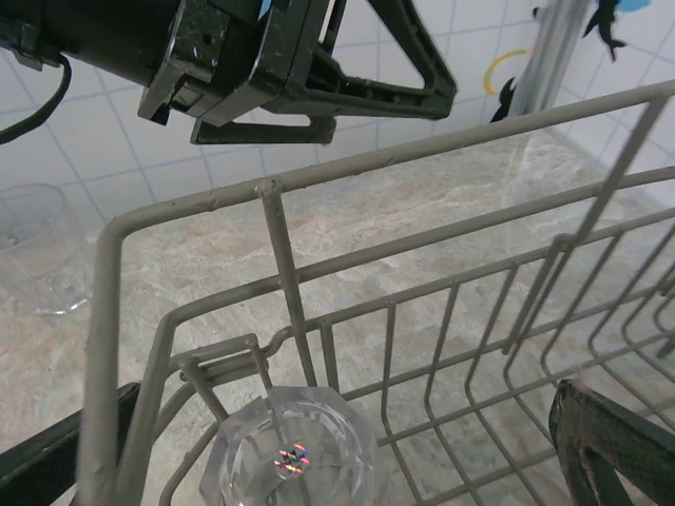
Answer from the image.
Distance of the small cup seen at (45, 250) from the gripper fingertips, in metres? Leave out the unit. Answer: 0.350
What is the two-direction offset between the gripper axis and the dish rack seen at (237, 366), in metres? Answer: 0.046 left and 0.043 down
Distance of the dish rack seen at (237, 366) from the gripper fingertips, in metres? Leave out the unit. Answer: 0.088
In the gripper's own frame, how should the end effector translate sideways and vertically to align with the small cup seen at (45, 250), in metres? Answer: 0.251 left and 0.073 down
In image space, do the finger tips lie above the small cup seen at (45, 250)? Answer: no
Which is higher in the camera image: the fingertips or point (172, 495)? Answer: the fingertips
